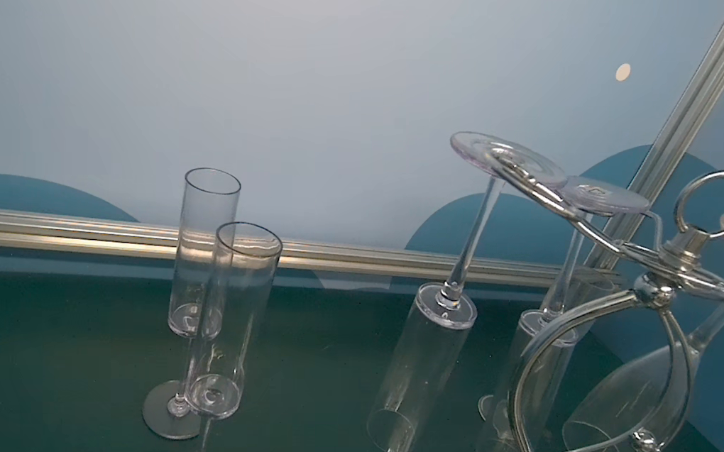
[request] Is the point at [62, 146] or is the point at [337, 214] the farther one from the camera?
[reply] point at [337, 214]
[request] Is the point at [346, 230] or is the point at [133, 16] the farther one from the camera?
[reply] point at [346, 230]
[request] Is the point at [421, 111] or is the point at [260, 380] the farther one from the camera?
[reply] point at [421, 111]
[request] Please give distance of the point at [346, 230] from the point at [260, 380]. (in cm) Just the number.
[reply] 26.1
